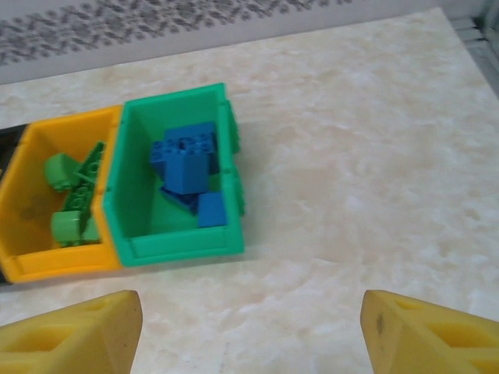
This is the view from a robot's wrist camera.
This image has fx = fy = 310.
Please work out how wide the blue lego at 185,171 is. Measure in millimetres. approximately 44 millimetres
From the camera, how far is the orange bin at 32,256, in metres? approximately 0.300 metres
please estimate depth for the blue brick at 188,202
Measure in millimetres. approximately 328 millimetres
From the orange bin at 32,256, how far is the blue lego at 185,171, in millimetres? approximately 175 millimetres
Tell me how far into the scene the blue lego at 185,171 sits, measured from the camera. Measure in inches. approximately 11.8 inches
